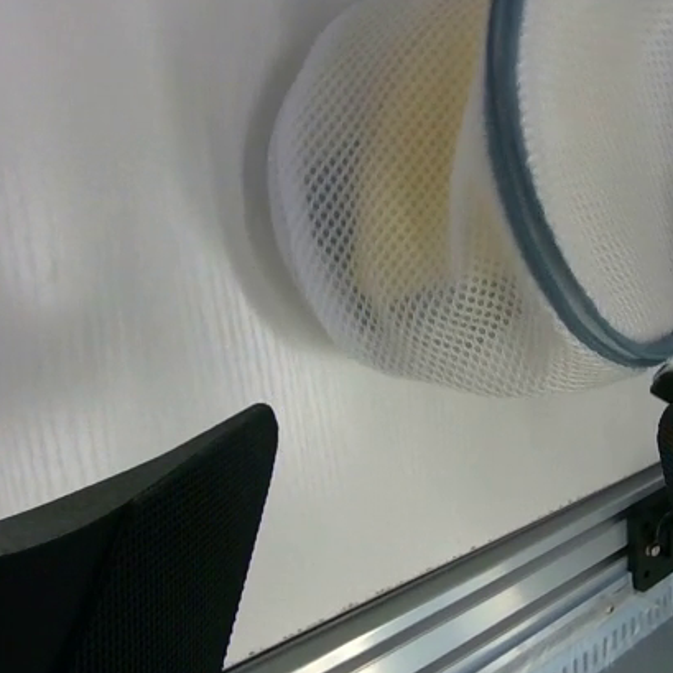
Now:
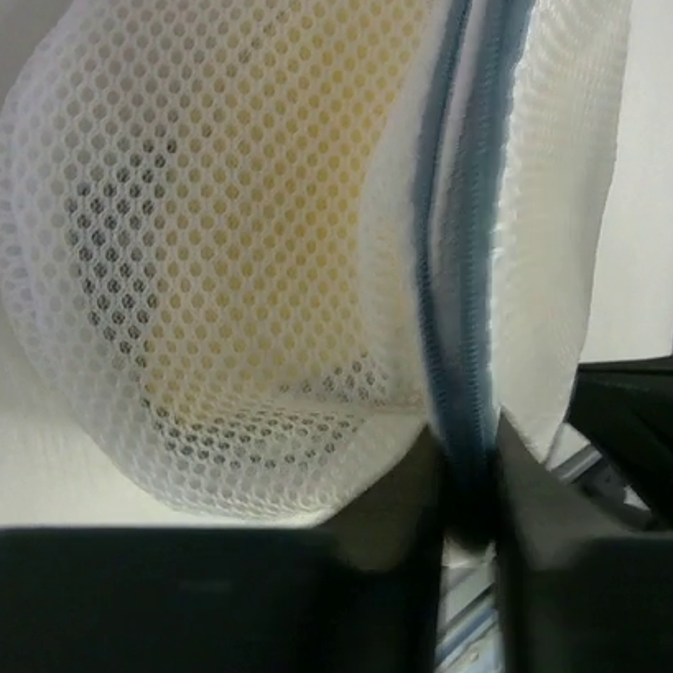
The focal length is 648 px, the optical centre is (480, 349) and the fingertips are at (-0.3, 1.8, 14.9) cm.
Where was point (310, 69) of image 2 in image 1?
[437, 79]
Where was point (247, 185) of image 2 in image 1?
[401, 153]
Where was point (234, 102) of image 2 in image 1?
[394, 105]
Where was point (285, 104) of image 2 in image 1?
[423, 102]
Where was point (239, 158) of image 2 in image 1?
[397, 138]
